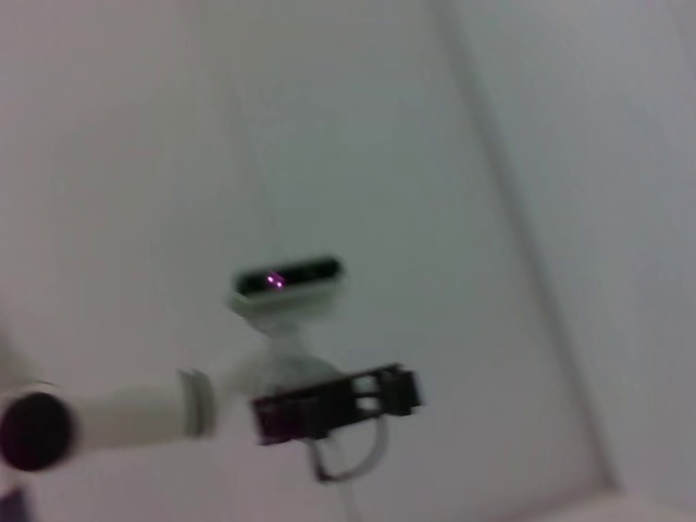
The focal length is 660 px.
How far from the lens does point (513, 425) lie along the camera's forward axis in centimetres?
101.0

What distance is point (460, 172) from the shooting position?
1.037 m

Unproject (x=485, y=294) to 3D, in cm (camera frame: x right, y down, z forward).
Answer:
(20.3, 4.9, 102.6)

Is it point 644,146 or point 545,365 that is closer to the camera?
point 644,146

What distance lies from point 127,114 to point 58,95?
95 mm

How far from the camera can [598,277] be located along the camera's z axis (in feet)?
2.797

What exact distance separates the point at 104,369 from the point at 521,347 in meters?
0.611

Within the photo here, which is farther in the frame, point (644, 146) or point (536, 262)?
point (536, 262)

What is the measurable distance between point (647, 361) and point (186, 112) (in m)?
0.706

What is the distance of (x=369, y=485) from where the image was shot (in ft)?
3.131

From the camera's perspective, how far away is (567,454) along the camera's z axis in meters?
1.017

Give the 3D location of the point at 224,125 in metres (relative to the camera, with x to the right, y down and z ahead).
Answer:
(-0.192, -0.201, 0.969)

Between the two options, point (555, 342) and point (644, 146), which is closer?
point (644, 146)

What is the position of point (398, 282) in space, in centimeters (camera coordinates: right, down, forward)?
(6.6, 3.0, 99.9)

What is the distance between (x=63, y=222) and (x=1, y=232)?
78 millimetres

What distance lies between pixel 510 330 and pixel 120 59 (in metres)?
0.703

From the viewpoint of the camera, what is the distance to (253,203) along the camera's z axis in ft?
3.174

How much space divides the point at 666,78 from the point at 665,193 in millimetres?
120

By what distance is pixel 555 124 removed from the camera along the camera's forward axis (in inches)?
33.51

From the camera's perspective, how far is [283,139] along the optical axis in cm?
98.5

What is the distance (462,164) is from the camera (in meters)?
1.039
